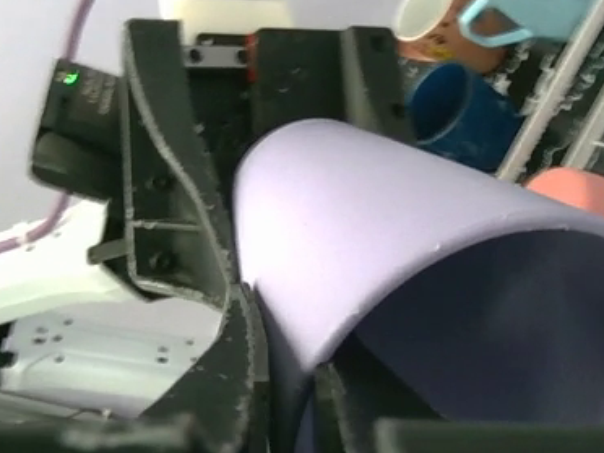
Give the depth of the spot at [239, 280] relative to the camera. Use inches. 7.1
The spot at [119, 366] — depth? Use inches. 21.2
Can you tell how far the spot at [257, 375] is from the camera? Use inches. 3.7
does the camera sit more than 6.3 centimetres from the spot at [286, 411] yes
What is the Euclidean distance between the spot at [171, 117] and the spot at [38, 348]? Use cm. 36.8
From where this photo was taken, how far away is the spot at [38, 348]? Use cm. 51.7
